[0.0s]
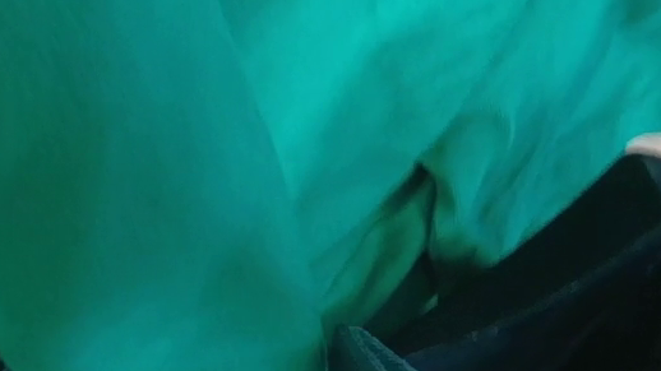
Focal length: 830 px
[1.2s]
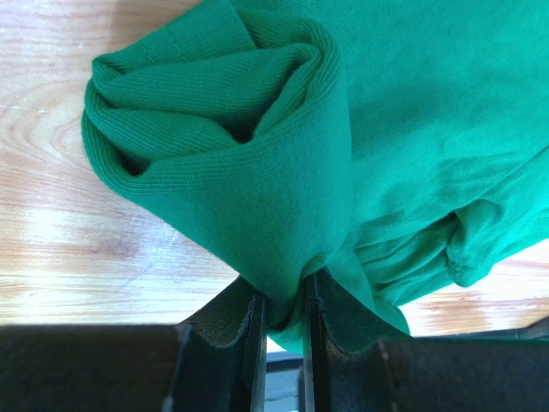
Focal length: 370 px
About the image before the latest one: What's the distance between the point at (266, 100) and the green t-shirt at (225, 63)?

around 34 millimetres

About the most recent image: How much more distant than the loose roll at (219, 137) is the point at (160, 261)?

around 74 millimetres

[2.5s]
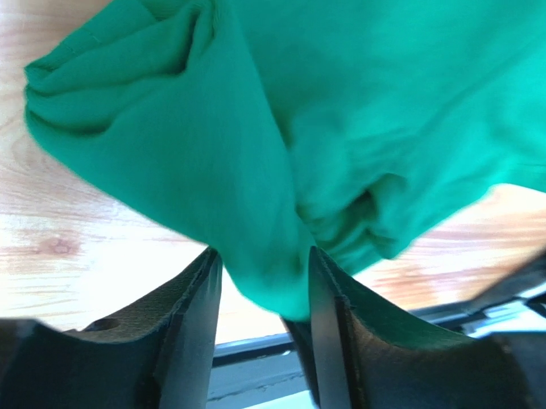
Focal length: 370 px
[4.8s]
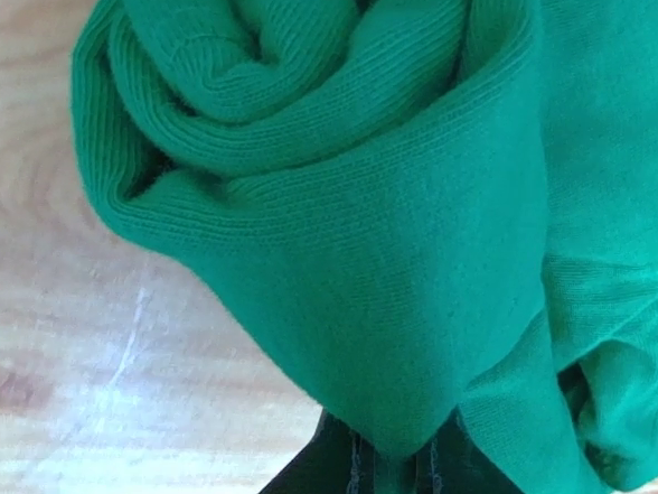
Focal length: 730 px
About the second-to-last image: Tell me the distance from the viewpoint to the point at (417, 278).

around 362 millimetres

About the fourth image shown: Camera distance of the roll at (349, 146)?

around 98 millimetres

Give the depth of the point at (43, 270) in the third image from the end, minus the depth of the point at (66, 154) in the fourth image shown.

29 millimetres

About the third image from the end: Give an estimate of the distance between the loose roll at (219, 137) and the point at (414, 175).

around 94 millimetres

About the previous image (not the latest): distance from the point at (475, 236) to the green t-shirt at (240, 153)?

around 288 millimetres

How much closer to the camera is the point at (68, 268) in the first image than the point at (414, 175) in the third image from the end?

32 millimetres

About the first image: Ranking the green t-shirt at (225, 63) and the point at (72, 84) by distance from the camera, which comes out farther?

the green t-shirt at (225, 63)

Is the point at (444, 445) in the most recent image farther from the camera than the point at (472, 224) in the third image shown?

no

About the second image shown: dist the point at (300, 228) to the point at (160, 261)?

around 87 millimetres

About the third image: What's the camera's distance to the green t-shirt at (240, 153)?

around 140 millimetres

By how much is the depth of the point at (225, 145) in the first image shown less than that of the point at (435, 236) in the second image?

57 millimetres

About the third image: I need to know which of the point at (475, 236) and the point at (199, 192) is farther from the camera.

the point at (475, 236)

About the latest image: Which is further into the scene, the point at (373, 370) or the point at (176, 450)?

the point at (176, 450)

